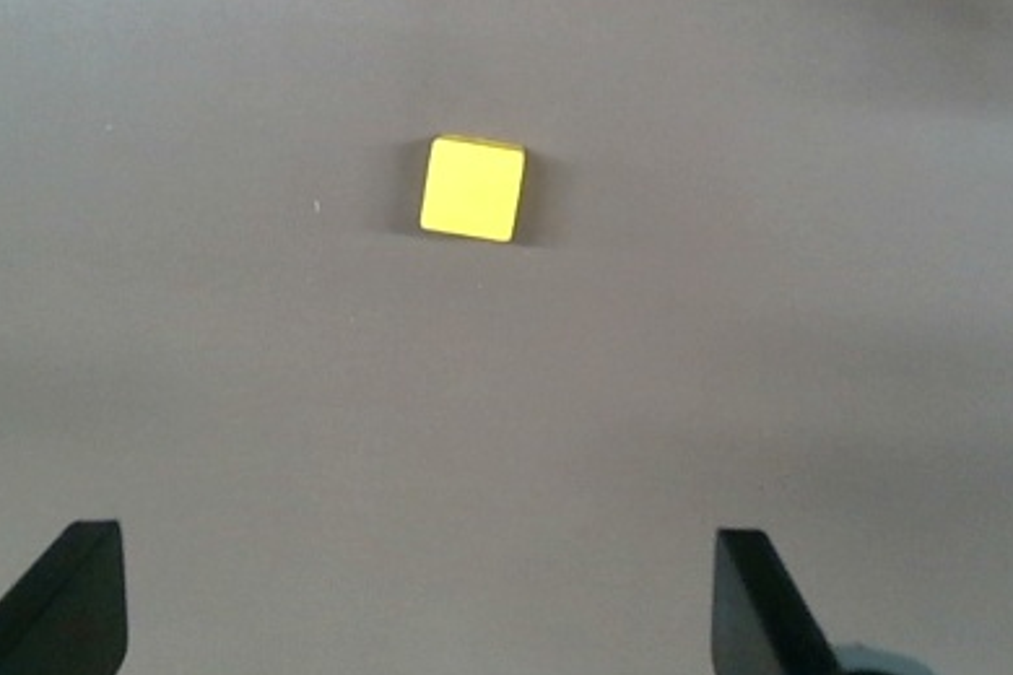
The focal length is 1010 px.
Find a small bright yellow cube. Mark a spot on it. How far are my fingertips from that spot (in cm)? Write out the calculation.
Where the fingertips would meet: pixel (428, 554), depth ≈ 16.4 cm
Small bright yellow cube: pixel (474, 183), depth ≈ 54.0 cm
Forward = object depth − fingertip depth = 54.0 − 16.4 = 37.6 cm
Right of the fingertips ≈ 0.0 cm
Down from the fingertips ≈ -6.3 cm
Distance = √(forward² + right² + down²) = √(37.6² + 0.0² + (-6.3)²) = 38.1 cm
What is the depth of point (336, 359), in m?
0.602
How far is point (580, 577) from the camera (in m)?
0.612
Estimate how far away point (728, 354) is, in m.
0.595
